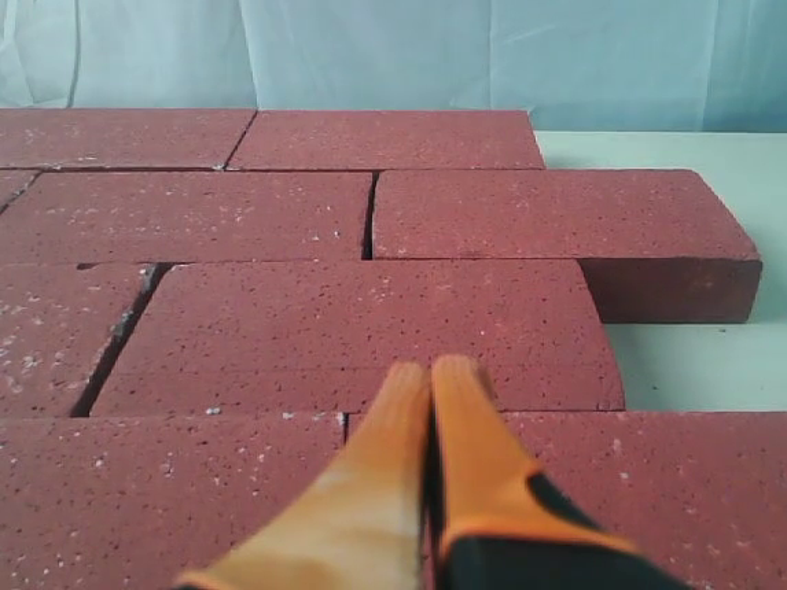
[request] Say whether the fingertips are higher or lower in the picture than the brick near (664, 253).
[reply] The fingertips are lower in the picture.
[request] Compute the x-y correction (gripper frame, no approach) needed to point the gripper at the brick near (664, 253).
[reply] Move 14.0 cm right and 8.2 cm down.
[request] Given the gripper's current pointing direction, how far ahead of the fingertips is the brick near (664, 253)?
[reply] Roughly 27.7 cm ahead of the tips.
